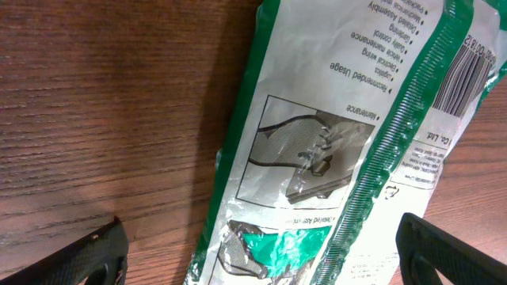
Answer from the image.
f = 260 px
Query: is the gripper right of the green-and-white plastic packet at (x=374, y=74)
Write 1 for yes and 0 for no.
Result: 0
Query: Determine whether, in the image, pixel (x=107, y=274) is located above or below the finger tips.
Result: below
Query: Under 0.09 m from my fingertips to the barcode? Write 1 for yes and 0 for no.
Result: 0
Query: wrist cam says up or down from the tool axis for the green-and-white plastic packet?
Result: up
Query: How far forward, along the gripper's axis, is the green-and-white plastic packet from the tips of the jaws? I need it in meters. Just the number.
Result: 0.023
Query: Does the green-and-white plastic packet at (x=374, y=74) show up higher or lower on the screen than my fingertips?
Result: higher
